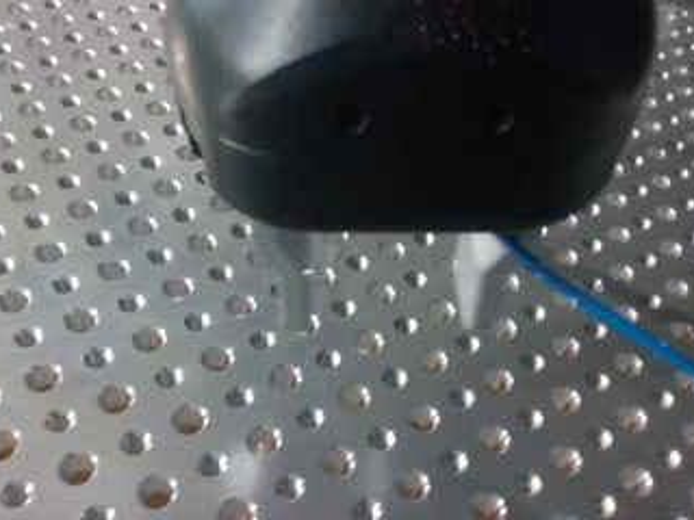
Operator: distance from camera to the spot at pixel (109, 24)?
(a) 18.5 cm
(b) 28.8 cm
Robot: b
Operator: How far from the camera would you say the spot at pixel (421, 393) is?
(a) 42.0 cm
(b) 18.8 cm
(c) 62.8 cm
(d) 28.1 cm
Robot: b
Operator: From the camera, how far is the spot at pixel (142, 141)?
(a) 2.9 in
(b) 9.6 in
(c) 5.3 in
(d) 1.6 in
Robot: b
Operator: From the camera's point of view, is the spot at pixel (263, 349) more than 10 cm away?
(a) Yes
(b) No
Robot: a
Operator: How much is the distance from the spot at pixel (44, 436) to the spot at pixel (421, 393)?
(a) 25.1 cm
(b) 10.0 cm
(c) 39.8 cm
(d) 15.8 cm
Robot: b
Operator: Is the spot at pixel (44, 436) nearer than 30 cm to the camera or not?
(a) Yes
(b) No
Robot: a
